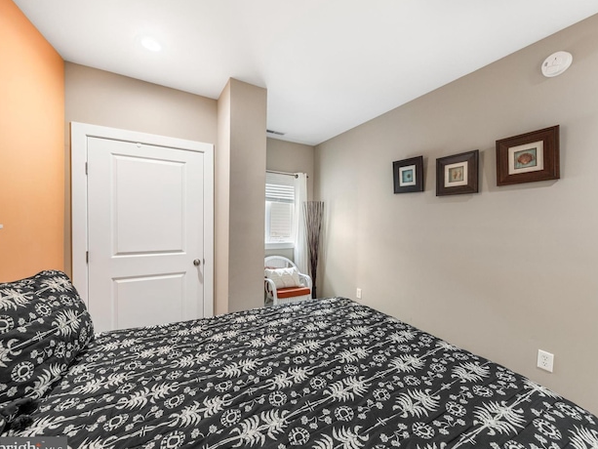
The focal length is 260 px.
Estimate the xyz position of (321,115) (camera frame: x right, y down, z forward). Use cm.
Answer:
(27, -130, 306)

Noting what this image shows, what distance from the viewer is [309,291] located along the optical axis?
3.28 meters

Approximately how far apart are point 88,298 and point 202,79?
2115mm

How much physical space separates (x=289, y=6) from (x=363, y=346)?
1.98 metres

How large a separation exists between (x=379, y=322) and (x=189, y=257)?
6.11ft

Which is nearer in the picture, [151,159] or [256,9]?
[256,9]

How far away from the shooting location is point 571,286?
160 cm

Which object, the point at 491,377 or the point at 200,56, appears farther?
the point at 200,56

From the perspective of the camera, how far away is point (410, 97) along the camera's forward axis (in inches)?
102

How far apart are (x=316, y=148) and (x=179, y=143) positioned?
7.22 feet

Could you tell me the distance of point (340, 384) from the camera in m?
1.00

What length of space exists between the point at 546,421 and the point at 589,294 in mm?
1235

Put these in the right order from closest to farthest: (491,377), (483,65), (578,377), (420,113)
(491,377) → (578,377) → (483,65) → (420,113)

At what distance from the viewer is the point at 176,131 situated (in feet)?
8.13

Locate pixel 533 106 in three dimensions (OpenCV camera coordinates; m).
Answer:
(1.65, -0.83, 1.78)

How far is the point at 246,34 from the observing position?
1.78 m

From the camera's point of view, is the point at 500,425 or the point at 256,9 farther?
the point at 256,9

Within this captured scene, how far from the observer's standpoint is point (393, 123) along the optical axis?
285 centimetres

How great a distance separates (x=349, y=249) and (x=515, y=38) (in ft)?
8.15

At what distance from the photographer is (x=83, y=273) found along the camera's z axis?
7.00 ft

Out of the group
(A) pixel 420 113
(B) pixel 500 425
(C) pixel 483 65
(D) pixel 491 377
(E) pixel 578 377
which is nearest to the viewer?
(B) pixel 500 425

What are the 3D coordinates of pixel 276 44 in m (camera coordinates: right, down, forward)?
(-0.16, -1.30, 1.87)

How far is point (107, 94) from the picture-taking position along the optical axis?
223 cm
